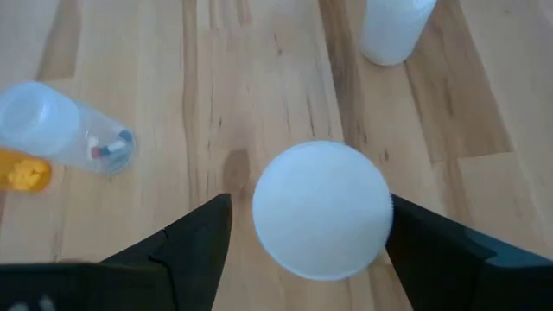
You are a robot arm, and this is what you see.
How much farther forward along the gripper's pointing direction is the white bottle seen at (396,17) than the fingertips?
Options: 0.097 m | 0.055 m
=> 0.055 m
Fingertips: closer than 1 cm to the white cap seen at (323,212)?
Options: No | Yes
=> No
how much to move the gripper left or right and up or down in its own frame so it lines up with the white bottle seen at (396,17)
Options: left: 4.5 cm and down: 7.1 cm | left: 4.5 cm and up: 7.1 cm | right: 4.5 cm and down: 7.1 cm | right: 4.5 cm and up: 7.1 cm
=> right: 4.5 cm and up: 7.1 cm
